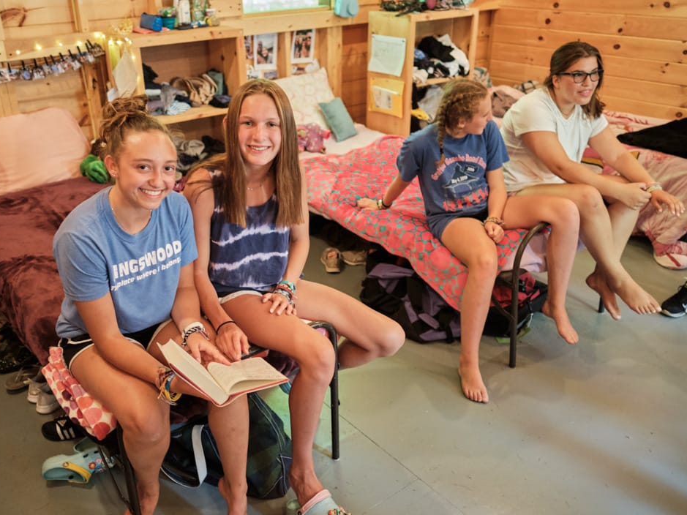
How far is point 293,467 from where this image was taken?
1870 millimetres

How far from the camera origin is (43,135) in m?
3.11

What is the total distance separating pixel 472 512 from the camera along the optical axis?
190 cm

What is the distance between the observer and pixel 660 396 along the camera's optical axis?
243 cm

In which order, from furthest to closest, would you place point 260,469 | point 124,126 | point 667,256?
point 667,256
point 260,469
point 124,126

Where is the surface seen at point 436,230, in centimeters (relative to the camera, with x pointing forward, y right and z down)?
(262, 37, -11)

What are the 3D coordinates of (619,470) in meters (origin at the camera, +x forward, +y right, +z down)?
(2.08, 0.86, 0.67)

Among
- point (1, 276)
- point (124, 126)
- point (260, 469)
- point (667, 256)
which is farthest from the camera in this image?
point (667, 256)

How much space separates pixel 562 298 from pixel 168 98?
2174 millimetres

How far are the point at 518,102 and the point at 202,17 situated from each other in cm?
173

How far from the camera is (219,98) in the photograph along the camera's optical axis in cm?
351

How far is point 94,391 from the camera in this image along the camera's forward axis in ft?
5.35

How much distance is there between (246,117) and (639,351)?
1890 millimetres

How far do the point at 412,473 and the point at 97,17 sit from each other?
2.68 metres

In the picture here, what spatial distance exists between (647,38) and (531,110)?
1.92 m

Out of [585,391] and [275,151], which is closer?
[275,151]

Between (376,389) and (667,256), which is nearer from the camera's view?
(376,389)

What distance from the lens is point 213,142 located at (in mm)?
3713

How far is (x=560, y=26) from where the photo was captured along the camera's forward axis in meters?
4.45

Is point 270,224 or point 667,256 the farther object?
point 667,256

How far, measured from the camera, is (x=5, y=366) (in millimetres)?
2470

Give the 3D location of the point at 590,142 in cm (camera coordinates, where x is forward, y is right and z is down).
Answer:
(279, 104, -49)

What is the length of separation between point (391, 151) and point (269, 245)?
182 cm
